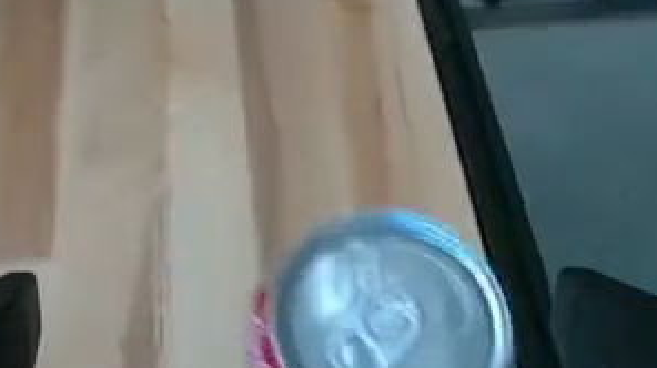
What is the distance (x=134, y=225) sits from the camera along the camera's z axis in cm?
31.8

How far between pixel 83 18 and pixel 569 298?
33.6 centimetres

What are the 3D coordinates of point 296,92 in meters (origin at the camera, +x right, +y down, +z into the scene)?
(-0.017, -0.046, 0.363)

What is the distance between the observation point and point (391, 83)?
369 millimetres

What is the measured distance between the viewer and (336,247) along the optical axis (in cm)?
21.2

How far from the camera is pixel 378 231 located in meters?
0.214

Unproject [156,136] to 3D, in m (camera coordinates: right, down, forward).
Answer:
(-0.084, -0.023, 0.344)

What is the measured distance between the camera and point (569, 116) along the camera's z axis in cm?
139.2

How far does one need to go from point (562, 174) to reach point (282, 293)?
1.194 m

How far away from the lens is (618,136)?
4.514ft

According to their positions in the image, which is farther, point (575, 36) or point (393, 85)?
point (575, 36)

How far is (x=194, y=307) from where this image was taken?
301 millimetres

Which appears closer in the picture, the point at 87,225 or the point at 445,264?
the point at 445,264

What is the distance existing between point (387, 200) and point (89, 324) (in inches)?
5.61

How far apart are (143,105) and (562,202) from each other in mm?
1064

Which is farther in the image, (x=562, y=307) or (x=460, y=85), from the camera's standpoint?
(x=460, y=85)

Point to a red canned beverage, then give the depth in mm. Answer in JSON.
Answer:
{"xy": [382, 360], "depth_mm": 198}

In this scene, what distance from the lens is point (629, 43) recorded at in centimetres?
149.4
